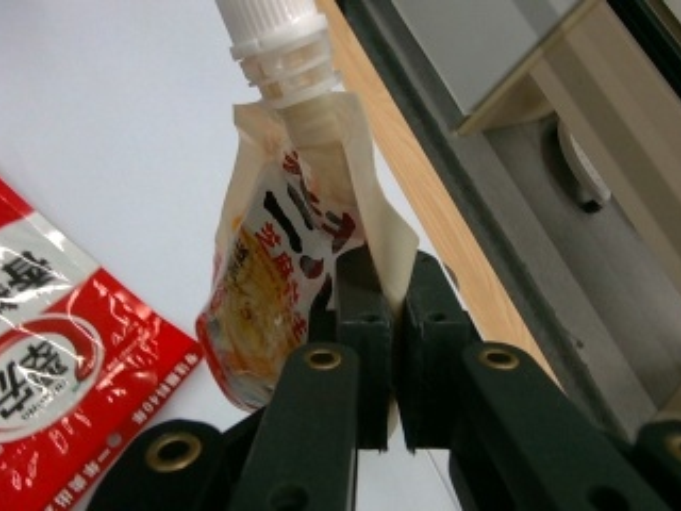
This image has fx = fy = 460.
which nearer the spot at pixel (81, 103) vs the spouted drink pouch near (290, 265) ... spouted drink pouch near (290, 265)
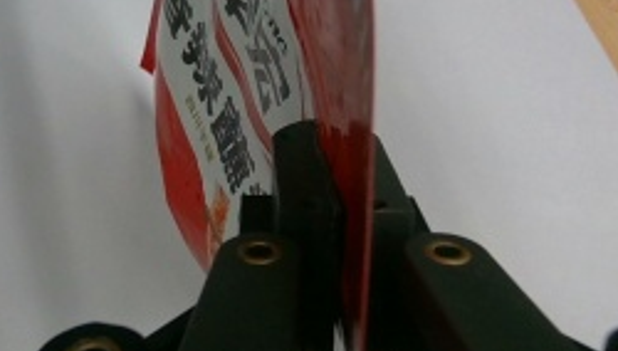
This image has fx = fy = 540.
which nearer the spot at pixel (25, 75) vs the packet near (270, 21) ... packet near (270, 21)
